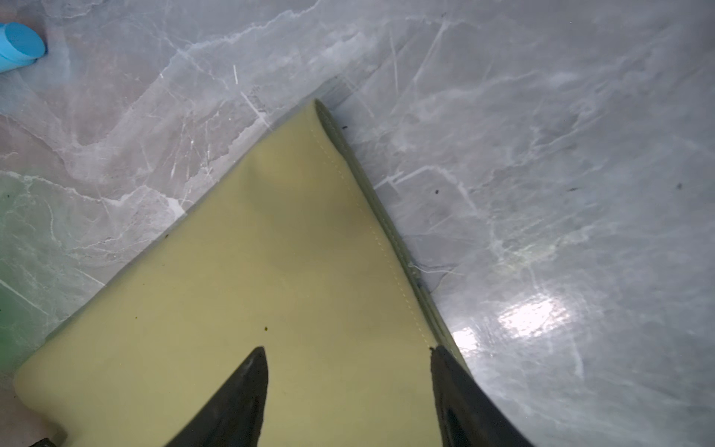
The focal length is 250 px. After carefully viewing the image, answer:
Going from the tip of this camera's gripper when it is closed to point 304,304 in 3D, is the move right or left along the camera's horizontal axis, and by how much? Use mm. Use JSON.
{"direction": "left", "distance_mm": 27}

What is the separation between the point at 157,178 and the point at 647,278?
30.2 centimetres

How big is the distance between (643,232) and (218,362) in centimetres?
25.6

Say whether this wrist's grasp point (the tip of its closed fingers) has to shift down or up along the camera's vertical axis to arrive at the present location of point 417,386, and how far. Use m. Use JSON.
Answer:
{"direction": "down", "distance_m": 0.040}

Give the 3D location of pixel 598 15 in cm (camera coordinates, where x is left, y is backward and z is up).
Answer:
(-10.7, -10.7, 8.1)

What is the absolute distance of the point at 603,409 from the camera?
0.387 feet

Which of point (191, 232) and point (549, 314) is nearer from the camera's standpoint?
point (549, 314)

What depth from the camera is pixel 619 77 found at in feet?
0.351

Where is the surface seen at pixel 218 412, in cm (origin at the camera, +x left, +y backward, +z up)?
(3.4, -6.5, -4.7)

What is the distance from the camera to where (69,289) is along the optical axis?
0.252 metres

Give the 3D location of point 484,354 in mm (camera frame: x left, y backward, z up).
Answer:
(-72, -133, -68)

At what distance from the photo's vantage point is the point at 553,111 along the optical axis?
0.115 metres

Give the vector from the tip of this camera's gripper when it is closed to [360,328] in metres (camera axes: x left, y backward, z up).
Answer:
(-0.008, -0.056, -0.012)

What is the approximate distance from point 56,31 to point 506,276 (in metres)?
0.406

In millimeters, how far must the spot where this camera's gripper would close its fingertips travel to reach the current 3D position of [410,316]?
58

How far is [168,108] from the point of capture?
191mm

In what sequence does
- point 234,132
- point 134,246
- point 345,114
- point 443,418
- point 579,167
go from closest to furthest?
point 443,418 → point 579,167 → point 345,114 → point 234,132 → point 134,246

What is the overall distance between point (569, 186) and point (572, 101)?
0.036m

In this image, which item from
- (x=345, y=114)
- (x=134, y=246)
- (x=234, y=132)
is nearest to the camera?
(x=345, y=114)

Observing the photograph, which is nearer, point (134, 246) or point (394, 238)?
point (394, 238)

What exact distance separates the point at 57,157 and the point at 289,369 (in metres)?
0.294

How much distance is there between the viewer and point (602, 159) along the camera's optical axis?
0.111m

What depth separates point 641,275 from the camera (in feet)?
0.360

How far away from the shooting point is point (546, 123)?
11.6 centimetres

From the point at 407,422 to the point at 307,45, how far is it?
8.56 inches

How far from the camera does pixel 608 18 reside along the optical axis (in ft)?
0.349

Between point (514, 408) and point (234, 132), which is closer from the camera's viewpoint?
point (514, 408)
